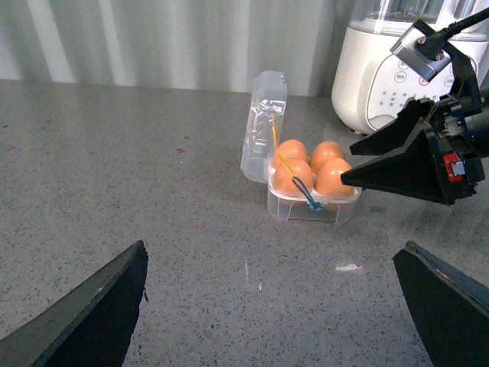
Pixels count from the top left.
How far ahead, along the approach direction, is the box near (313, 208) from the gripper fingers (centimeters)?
It's 18.4 centimeters.
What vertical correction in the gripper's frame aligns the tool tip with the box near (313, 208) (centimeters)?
Go 10.6 centimeters down.
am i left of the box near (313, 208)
Yep.
